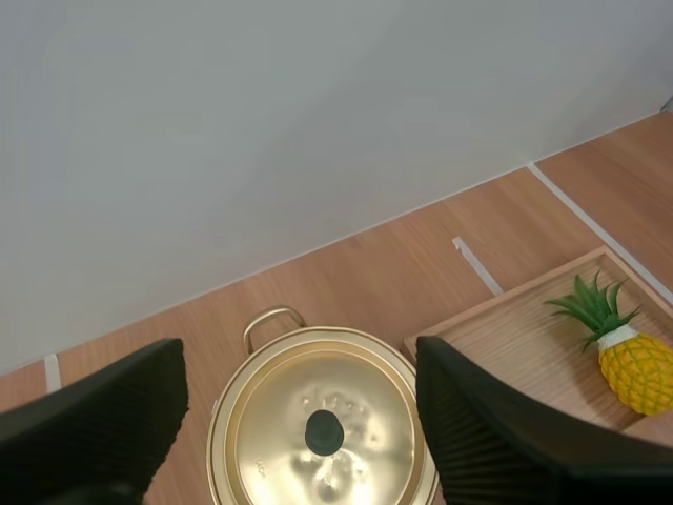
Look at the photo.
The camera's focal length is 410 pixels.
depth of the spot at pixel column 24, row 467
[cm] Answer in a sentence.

Seen from the camera, the spot at pixel column 24, row 467 lies at a depth of 6.1 centimeters.

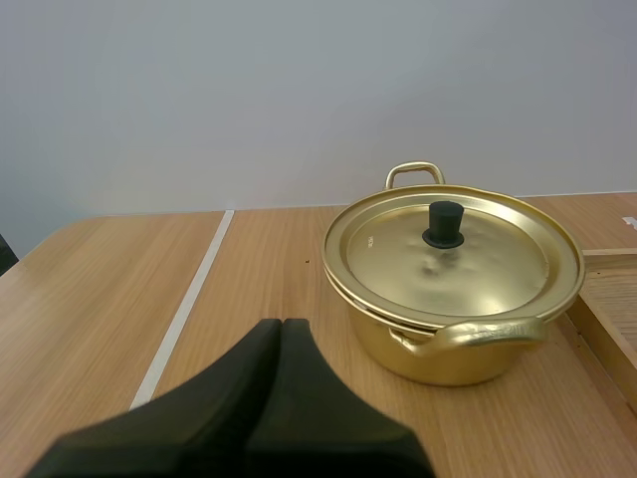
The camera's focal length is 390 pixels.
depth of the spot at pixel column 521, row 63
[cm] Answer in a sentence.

Seen from the camera, the spot at pixel column 521, row 63 lies at a depth of 38.2 centimeters.

